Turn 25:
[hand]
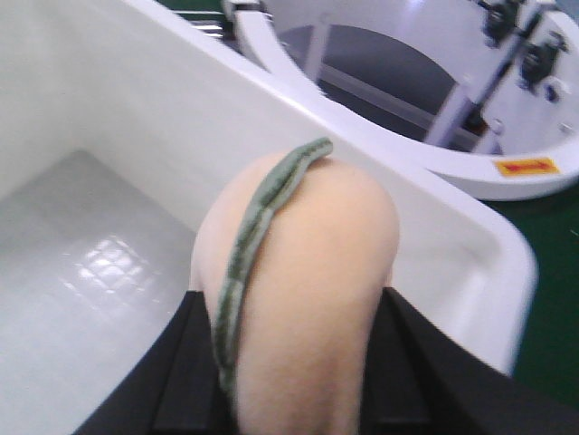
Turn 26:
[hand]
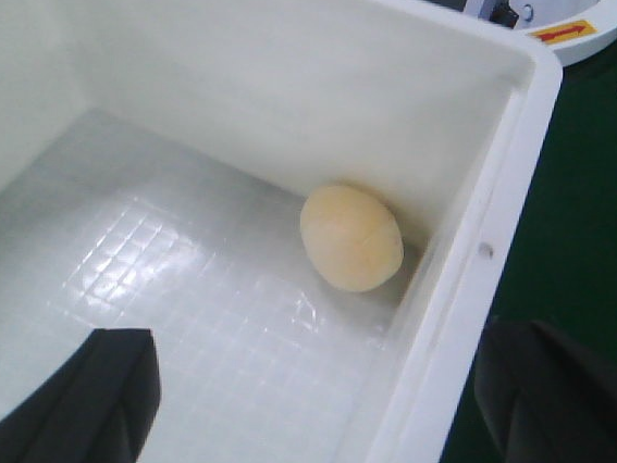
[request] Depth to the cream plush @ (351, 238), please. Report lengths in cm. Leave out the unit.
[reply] 35.8
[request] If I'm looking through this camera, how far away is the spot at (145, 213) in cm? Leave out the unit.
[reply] 43.5
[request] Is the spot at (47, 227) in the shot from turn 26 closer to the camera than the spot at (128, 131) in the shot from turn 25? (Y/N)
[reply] N
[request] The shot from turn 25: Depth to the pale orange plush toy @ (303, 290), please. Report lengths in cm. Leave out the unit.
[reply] 8.9
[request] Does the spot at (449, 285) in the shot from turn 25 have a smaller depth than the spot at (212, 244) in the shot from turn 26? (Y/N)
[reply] Y
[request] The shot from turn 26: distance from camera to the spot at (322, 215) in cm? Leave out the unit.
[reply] 37.6
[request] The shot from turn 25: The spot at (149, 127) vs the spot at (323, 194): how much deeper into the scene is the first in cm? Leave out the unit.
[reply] 23.3
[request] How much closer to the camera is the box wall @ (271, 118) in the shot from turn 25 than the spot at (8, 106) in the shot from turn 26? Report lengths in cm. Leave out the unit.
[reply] 15.9
